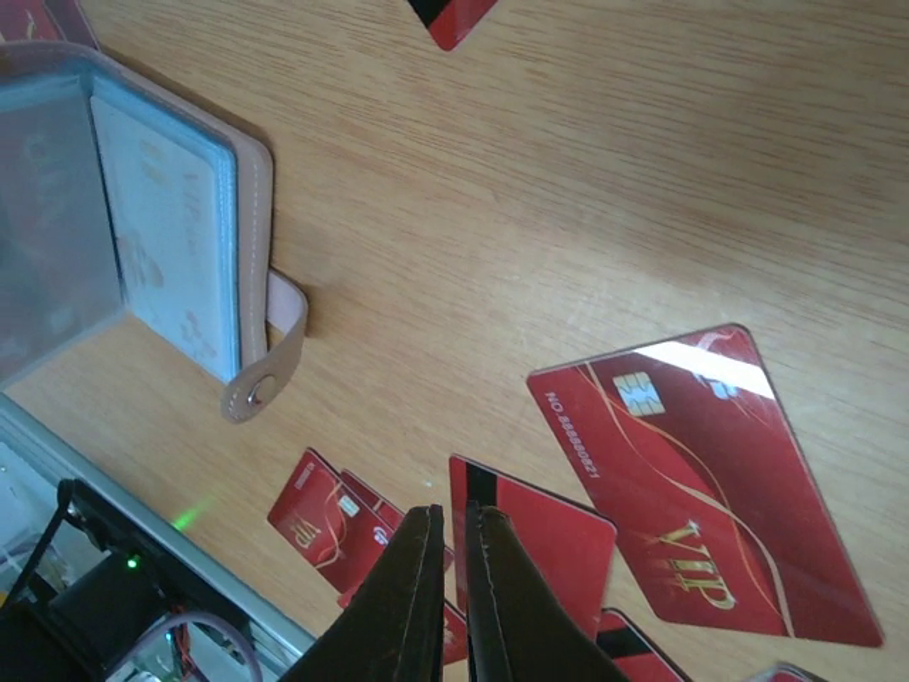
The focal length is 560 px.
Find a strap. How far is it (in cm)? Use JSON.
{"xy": [263, 380], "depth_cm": 15.1}
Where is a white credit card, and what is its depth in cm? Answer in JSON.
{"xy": [168, 174], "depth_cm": 15.9}
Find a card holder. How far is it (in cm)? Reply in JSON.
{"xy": [168, 213], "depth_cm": 16.9}
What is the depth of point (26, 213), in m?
0.166
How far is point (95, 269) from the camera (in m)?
0.200
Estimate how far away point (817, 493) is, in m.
0.114
